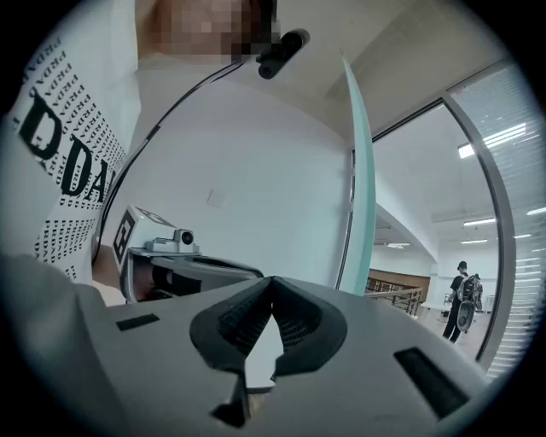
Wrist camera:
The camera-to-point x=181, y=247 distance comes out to 14.7 cm.
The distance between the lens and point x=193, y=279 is 9.0 cm.
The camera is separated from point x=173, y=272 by 9.1 cm.
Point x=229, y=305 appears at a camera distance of 6.8 cm.
